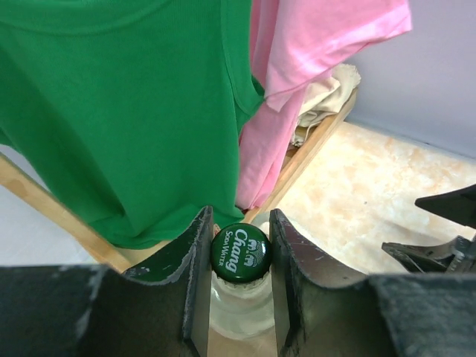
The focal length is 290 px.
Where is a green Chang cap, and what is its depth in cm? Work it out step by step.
Position in the image: (240, 247)
Edge pixels: (211, 253), (271, 253)
Apparent size = 271 − 211 = 60 px
Actual size ≈ 1.8 cm
Depth = focal length × actual size / apparent size = 290 × 1.8 / 60 = 8.7 cm
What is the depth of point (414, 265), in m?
0.34
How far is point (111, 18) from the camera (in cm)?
19.8
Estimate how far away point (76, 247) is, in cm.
50.5
